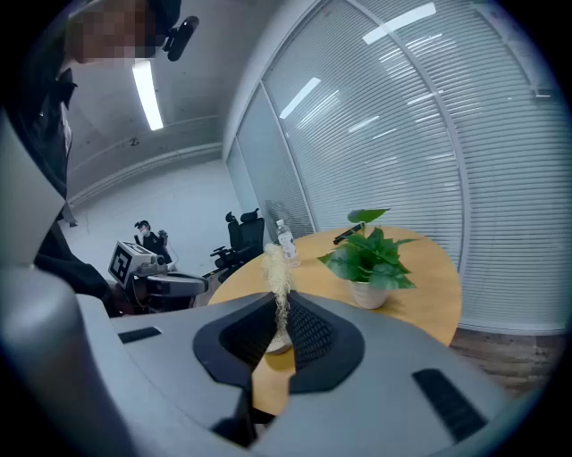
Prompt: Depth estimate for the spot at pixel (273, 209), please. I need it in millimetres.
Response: Roughly 1830 millimetres.

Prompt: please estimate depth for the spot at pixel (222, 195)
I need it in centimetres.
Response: Its depth is about 280 centimetres.

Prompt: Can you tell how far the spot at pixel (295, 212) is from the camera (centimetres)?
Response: Estimated at 145 centimetres.

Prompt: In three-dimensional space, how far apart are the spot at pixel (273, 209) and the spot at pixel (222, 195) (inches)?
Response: My estimate is 64 inches.

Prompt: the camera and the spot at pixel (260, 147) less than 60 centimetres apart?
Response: no

